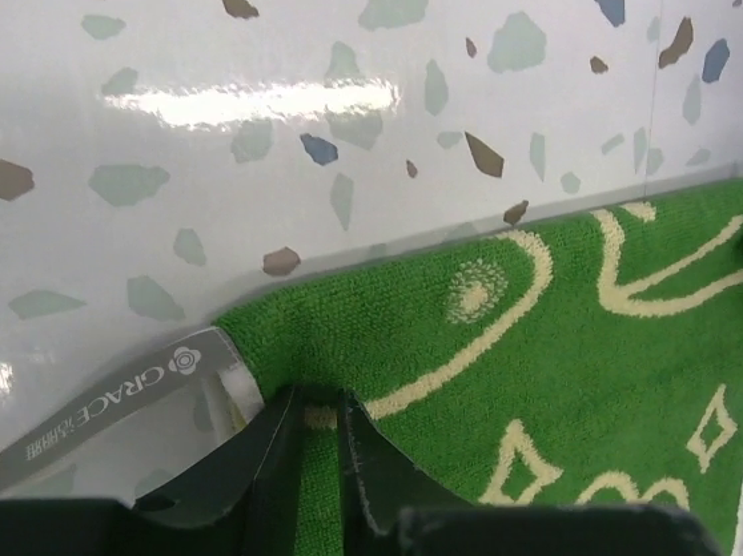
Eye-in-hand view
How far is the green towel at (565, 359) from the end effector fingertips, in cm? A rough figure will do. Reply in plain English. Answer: Right now, the green towel is 9 cm from the gripper tips.
